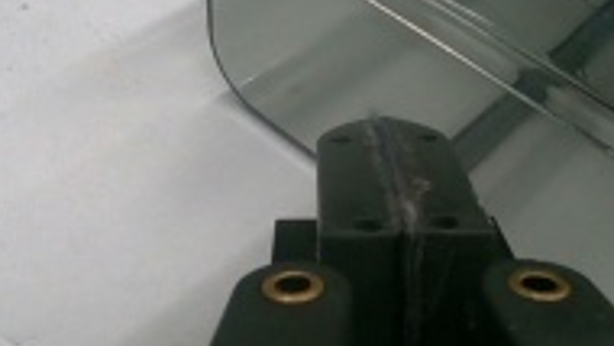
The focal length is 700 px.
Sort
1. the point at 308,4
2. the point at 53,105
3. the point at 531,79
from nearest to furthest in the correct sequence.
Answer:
the point at 531,79, the point at 308,4, the point at 53,105

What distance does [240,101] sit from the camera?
6.43 inches

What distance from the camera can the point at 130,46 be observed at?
0.562ft

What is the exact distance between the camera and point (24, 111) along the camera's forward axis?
15.4 cm

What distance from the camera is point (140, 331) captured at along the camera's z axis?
0.404 feet

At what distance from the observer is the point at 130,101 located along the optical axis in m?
0.159

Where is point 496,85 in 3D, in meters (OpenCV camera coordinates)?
(0.030, -0.014, 0.110)

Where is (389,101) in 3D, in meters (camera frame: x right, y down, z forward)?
(0.015, -0.013, 0.128)

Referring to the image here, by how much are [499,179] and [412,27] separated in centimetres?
2.8

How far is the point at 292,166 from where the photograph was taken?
0.499 feet

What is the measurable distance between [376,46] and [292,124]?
0.117 ft

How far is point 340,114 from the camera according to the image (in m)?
0.140

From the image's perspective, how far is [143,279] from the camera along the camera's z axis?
0.130 m

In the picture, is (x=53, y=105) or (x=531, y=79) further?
(x=53, y=105)

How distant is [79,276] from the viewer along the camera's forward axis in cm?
12.9

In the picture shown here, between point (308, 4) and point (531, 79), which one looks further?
point (308, 4)

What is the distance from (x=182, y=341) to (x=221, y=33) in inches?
2.54

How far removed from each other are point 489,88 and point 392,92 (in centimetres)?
2.0

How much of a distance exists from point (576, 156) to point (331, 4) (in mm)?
49

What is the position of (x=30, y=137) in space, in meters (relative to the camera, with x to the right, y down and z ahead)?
(-0.057, -0.007, 0.149)

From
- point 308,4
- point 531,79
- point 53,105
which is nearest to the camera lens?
point 531,79
